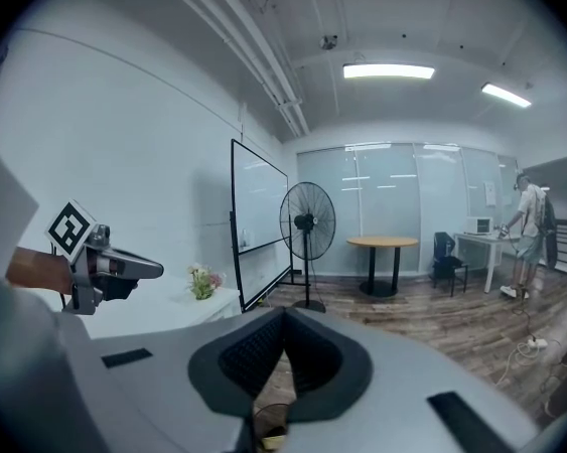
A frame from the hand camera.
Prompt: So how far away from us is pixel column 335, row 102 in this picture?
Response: roughly 2.13 meters

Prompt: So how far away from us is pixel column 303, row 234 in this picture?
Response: roughly 1.55 meters

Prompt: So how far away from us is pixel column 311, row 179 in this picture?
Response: roughly 2.76 meters

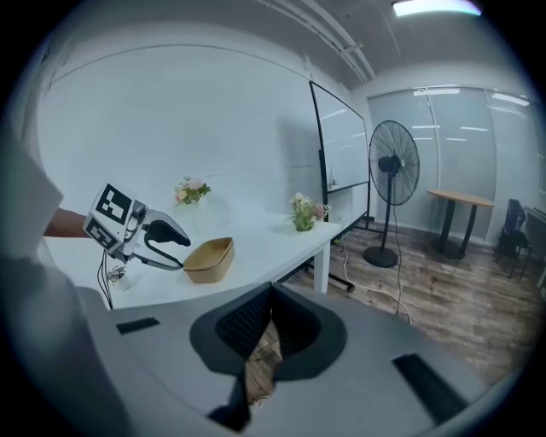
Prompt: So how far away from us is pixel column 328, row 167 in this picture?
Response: roughly 0.88 meters

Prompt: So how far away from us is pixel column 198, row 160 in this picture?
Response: roughly 0.65 meters

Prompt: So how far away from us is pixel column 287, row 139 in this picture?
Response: roughly 0.99 meters

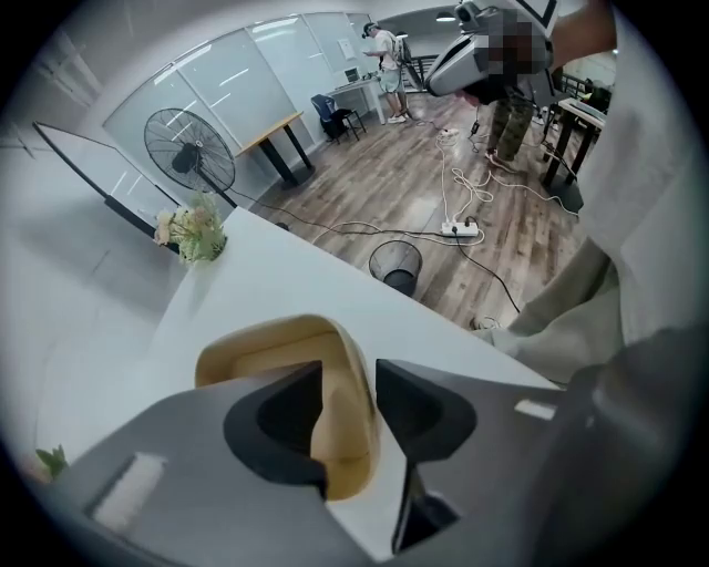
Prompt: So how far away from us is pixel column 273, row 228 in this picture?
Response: roughly 0.26 meters

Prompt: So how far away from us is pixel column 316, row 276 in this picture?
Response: roughly 0.18 meters

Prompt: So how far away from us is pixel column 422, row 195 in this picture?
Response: roughly 1.17 meters

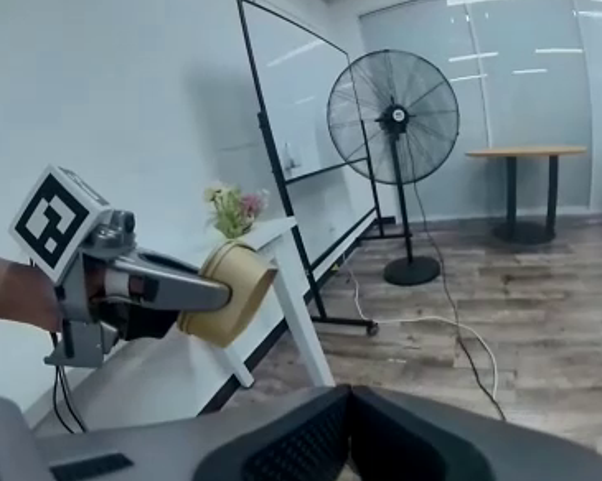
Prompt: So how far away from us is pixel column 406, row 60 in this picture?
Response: roughly 1.16 meters

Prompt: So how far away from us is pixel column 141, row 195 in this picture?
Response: roughly 0.91 meters

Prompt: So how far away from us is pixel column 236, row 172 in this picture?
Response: roughly 1.30 meters

